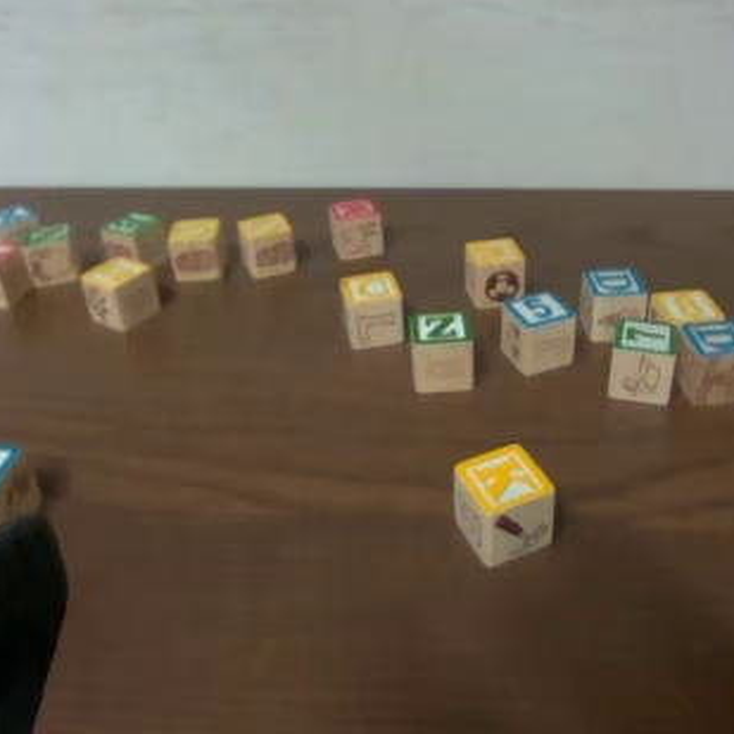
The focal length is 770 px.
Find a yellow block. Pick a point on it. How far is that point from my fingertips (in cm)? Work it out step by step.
Where the fingertips would meet: at (437, 586), depth ≈ 9.5 cm
Yellow block: at (502, 476), depth ≈ 30.1 cm
Ahead = object depth - fingertip depth = 30.1 - 9.5 = 20.6 cm
Right of the fingertips ≈ 2.5 cm
Down from the fingertips ≈ 3.3 cm
Straight-line distance = √(ahead² + right² + down²) = √(20.6² + 2.5² + 3.3²) = 21.0 cm
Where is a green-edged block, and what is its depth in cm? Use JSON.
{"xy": [438, 328], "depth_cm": 39.0}
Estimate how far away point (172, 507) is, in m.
0.333
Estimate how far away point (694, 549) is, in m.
0.306
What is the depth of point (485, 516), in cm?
29.0
